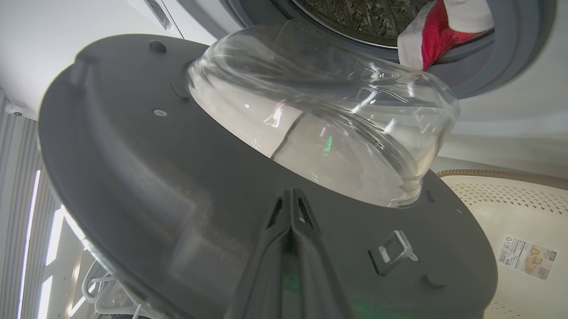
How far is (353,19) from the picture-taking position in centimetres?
37.9

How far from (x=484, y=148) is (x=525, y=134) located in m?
0.12

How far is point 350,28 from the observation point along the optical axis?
37.6 centimetres

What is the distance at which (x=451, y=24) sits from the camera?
0.26 m

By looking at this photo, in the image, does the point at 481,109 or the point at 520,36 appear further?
the point at 481,109

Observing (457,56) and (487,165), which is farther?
(487,165)

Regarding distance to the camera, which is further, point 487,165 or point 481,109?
point 487,165

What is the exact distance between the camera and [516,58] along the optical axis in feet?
0.52

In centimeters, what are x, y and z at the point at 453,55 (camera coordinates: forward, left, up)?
(28.1, -22.7, 13.9)

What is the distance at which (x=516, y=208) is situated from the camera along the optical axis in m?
0.41

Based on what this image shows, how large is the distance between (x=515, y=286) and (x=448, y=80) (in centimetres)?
39.8

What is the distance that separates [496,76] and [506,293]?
420 mm

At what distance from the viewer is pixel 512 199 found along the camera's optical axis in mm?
399

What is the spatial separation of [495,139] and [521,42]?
0.737ft

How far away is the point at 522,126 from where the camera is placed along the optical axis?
250mm

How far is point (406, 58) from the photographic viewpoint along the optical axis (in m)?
0.32

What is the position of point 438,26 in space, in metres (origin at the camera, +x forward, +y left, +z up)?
(0.286, -0.212, 0.182)
